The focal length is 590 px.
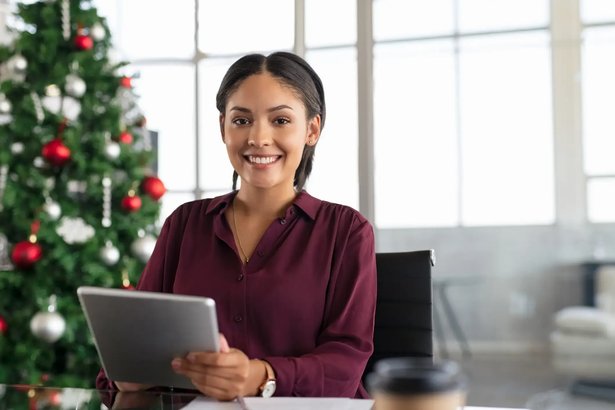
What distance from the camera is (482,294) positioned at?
3.48 m

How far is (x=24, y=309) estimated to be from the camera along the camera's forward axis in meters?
2.69

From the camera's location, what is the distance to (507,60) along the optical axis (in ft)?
11.3

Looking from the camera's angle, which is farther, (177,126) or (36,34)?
(177,126)

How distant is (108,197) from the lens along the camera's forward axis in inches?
110

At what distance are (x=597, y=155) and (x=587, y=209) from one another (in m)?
0.31

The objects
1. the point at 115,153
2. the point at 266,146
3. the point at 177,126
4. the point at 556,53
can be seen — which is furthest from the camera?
the point at 177,126

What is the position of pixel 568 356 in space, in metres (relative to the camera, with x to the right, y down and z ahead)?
(1.45, 0.85, 3.29)

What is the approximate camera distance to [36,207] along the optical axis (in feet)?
8.78

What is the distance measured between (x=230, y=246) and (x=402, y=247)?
2.40 meters

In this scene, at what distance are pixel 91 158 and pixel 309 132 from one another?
66.8 inches

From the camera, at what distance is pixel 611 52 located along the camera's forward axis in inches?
129

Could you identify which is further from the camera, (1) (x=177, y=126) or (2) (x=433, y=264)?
(1) (x=177, y=126)

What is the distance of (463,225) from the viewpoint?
11.6 ft

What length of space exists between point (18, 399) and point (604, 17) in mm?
3417

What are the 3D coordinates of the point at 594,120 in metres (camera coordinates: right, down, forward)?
(1.60, -0.47, 3.28)

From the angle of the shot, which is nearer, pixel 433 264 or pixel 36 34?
pixel 433 264

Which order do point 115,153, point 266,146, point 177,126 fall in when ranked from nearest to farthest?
1. point 266,146
2. point 115,153
3. point 177,126

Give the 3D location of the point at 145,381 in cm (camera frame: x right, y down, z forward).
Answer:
(-28, 30, 102)

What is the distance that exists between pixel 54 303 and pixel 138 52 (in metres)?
2.22

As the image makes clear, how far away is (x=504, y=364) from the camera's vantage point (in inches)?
135

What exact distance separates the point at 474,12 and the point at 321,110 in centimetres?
239

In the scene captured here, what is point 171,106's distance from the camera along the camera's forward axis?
163 inches
